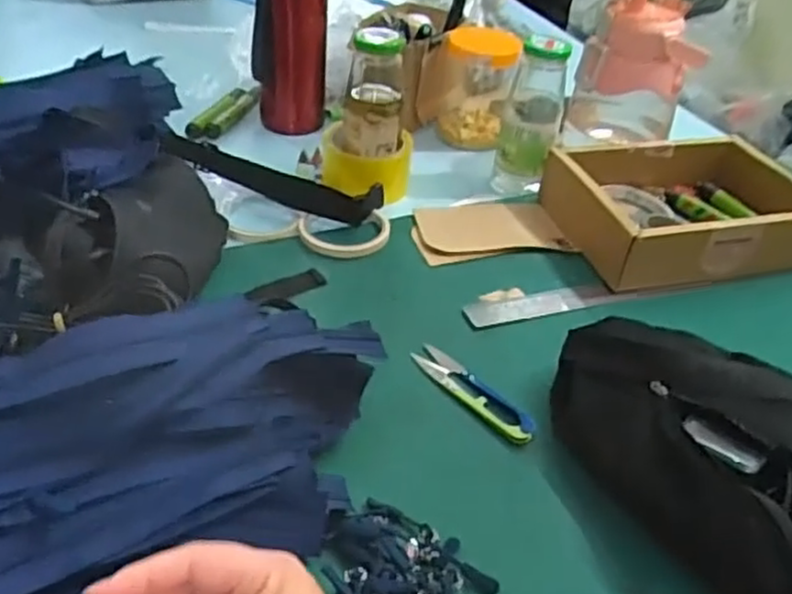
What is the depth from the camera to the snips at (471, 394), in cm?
56.6
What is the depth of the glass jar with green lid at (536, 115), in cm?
78.1
